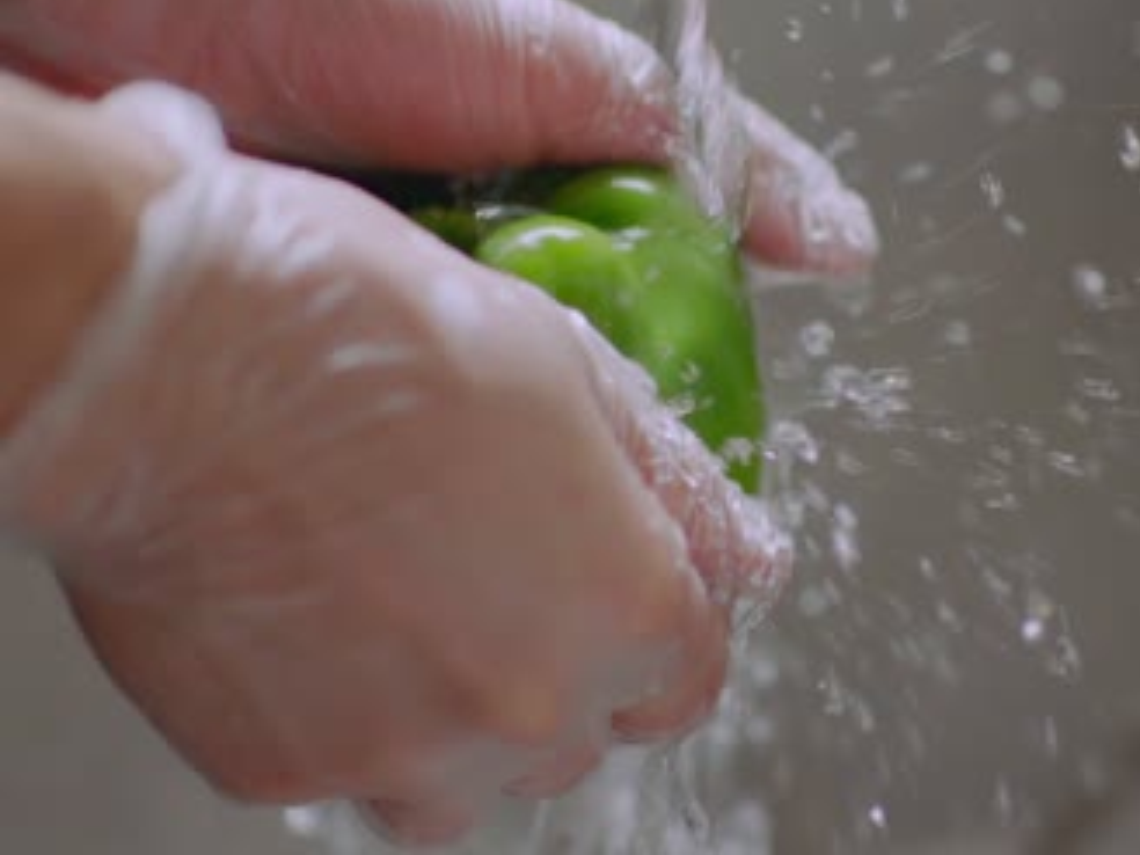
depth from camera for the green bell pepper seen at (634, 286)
Approximately 0.641 meters
